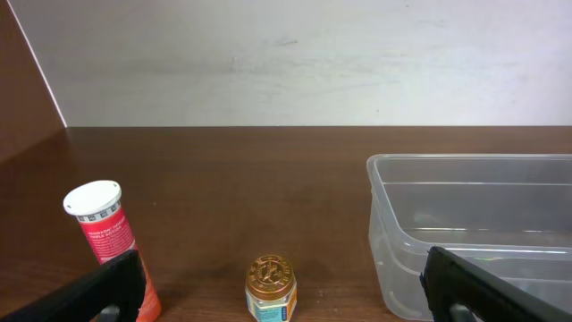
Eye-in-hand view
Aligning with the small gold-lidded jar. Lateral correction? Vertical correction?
1.2 cm left, 12.0 cm down
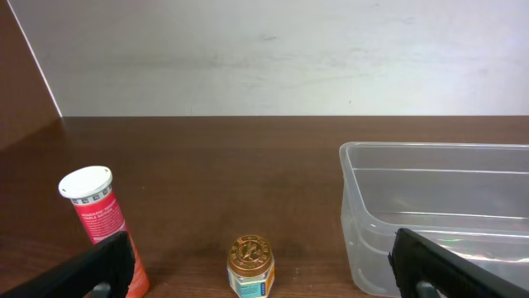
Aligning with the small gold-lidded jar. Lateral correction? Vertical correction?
1.3 cm left, 11.9 cm down
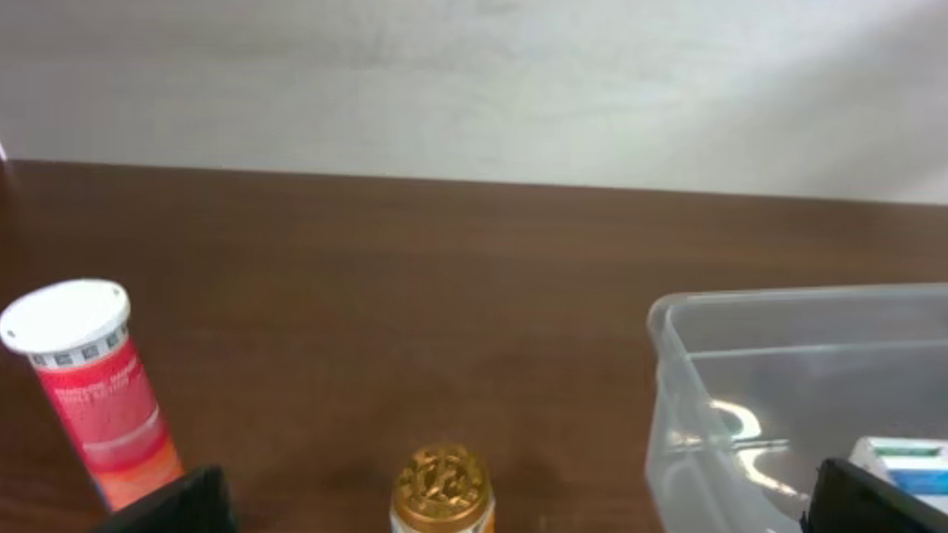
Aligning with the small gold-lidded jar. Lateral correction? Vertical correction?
3.4 cm left, 11.2 cm down
